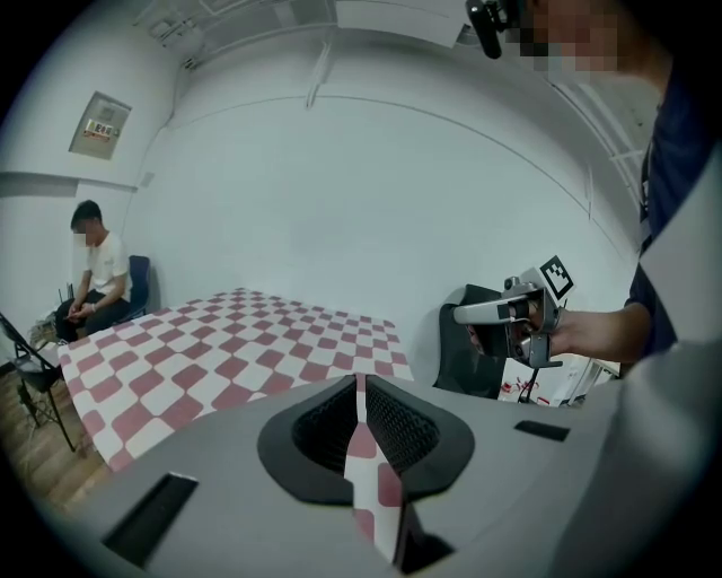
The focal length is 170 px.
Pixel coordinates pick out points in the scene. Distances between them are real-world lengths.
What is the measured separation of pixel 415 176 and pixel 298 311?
1006mm

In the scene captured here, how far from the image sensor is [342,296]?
39.14 inches

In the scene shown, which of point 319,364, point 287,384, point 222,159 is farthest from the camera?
point 222,159

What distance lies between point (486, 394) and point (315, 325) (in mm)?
1032

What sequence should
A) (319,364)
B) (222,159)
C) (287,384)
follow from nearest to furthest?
(287,384), (319,364), (222,159)

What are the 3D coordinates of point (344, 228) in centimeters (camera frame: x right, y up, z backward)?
(-9.2, 34.5, -92.6)

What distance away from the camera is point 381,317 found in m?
1.005

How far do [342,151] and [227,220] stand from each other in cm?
87.0

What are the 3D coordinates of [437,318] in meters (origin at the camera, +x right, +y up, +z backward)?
(0.469, -0.181, -0.991)

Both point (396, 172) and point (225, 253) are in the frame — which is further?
point (225, 253)

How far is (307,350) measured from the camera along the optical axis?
0.547 m

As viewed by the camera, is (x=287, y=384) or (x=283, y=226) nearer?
(x=287, y=384)

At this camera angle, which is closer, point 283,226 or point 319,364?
point 319,364

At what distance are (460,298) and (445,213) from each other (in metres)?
0.520

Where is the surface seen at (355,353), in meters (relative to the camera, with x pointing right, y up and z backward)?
(-0.018, -0.234, -0.595)

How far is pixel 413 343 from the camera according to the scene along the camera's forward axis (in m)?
1.024

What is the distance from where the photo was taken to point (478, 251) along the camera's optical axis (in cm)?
91.6

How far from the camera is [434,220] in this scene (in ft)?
2.941

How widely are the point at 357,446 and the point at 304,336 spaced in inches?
17.55

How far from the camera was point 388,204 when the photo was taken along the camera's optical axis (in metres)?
0.892

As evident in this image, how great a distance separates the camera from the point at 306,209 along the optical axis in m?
0.912

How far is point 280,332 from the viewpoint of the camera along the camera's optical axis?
617 mm

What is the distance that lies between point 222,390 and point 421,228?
42.13 inches
